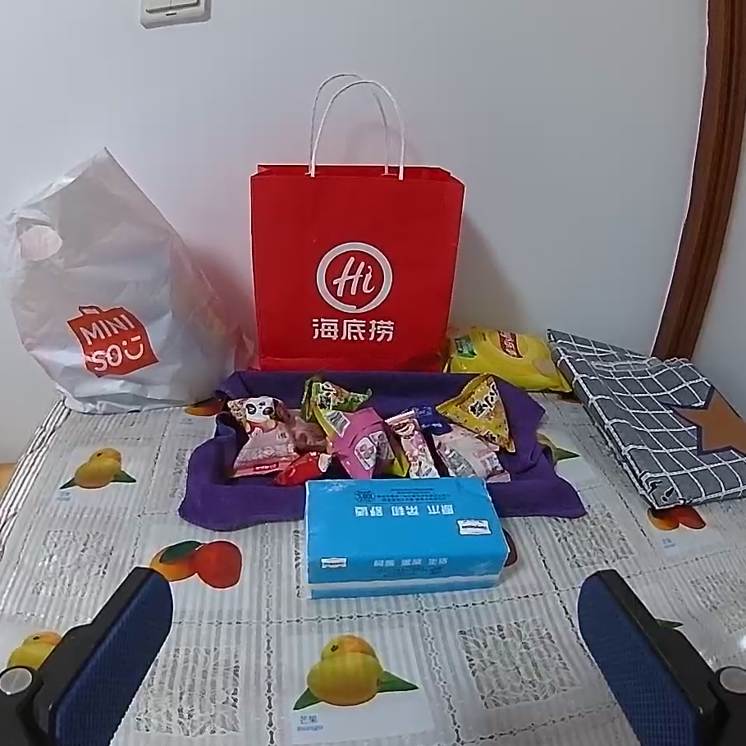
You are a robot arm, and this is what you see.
Q1. What width must the gripper clear to close on the blue tissue pack in centimetres?
A1. 9.3 centimetres.

Q2. Tell me the distance between the camera and the purple cloth. Give it in centimetres.
A2. 43.0 centimetres.

Q3. What depth would a depth sensor at the camera report for the white plastic bag seen at (112,304) in centimetres?
A3. 46.9 centimetres.

